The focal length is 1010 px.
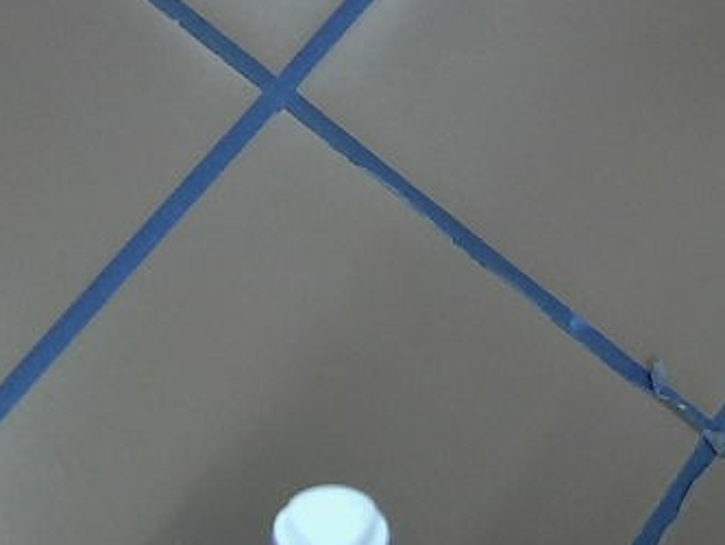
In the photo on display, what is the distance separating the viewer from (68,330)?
1.319 feet

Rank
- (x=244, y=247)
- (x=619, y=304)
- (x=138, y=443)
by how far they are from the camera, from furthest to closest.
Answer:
(x=619, y=304) → (x=244, y=247) → (x=138, y=443)

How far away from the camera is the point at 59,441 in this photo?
390 mm

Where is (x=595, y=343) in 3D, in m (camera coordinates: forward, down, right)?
(0.458, 0.031, 0.102)

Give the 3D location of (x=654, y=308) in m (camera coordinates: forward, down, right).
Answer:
(0.469, 0.016, 0.129)

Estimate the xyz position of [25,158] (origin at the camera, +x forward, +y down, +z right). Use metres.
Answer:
(0.416, -0.049, -0.142)

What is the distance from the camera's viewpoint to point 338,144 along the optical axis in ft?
1.49

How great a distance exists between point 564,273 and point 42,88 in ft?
0.80

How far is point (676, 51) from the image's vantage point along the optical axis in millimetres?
508

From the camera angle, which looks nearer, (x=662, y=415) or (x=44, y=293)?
(x=44, y=293)

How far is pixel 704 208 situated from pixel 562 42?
0.10 meters

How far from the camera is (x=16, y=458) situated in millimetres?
384

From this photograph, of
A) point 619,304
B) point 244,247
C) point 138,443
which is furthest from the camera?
point 619,304

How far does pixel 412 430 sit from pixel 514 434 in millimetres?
45

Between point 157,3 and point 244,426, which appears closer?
point 244,426

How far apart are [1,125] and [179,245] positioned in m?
0.09

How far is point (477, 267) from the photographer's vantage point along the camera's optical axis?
1.488 feet

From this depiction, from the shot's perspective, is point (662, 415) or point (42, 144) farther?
point (662, 415)

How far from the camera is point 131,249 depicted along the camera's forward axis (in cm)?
41.7

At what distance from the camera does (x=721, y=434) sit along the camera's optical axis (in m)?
0.46

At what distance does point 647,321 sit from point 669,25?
0.488ft

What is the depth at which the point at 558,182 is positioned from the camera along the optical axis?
0.47 m

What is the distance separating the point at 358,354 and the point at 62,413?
0.12 metres
